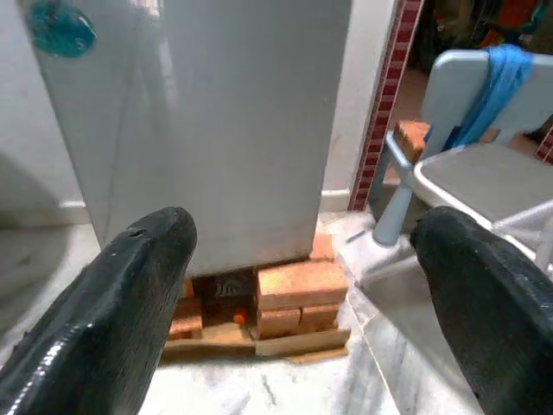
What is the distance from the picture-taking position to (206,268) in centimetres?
76.5

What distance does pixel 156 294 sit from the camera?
3.00 inches

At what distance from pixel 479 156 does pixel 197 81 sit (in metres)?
0.745

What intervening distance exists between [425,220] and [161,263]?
0.074 meters

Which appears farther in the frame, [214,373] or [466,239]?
[214,373]

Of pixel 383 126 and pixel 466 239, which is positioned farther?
pixel 383 126

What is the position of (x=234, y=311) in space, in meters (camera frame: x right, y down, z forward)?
(-0.114, 0.289, 0.938)

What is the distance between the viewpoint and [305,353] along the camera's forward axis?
33.81 inches

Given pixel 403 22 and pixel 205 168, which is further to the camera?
pixel 403 22

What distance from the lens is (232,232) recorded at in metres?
0.727

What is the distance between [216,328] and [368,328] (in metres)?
0.405

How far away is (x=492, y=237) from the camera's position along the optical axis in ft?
0.254

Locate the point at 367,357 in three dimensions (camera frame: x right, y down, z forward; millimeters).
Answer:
(229, 383, 866)

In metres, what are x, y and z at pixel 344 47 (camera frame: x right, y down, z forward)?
(0.110, -0.255, 0.559)

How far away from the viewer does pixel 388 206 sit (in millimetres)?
1135

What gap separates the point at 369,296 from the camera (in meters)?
1.012

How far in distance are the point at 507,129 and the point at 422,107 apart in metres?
0.251

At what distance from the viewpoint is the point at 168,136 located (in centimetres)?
55.8

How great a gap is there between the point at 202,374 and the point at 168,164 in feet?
1.690

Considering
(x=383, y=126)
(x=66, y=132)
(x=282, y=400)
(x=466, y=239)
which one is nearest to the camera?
(x=466, y=239)

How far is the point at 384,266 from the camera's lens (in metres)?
1.105

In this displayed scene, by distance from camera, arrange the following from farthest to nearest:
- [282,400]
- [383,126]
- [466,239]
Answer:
[383,126] → [282,400] → [466,239]

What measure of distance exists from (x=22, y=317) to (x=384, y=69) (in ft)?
3.927
